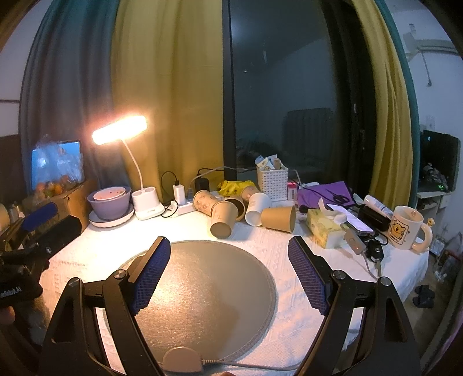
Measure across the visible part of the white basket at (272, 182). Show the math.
True size ≈ 11.1 cm
Opposite edges: (272, 170), (274, 201)
Size in the image = √((274 − 272)² + (201 − 170)²) = 31 px
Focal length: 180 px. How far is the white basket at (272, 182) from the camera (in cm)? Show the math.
Distance = focal length × true size / size in the image = 180 × 11.1 / 31 = 64.5 cm
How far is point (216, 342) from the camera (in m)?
0.173
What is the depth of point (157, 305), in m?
0.229
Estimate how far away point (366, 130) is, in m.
0.782
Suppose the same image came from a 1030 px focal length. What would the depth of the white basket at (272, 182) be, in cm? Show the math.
Distance = focal length × true size / size in the image = 1030 × 11.1 / 31 = 368.8 cm
